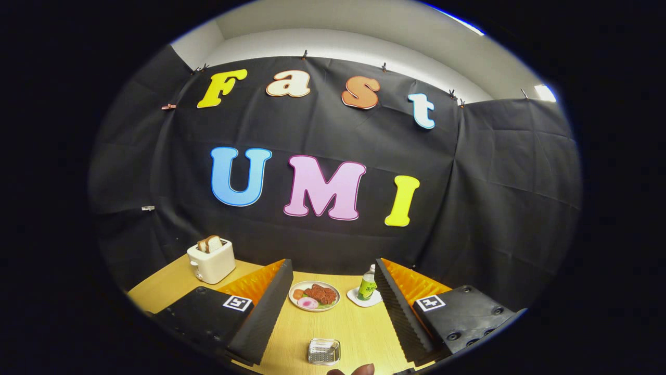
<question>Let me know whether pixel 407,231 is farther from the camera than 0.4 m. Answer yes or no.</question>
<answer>Yes.</answer>
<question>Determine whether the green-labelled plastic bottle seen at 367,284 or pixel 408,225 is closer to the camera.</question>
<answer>green-labelled plastic bottle seen at 367,284</answer>
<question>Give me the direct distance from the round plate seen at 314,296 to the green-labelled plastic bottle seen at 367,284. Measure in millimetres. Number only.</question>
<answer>214</answer>
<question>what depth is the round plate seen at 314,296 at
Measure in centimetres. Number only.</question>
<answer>54</answer>
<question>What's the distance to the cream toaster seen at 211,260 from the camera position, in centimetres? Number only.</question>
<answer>48</answer>
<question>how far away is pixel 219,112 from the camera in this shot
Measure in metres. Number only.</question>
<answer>0.64</answer>
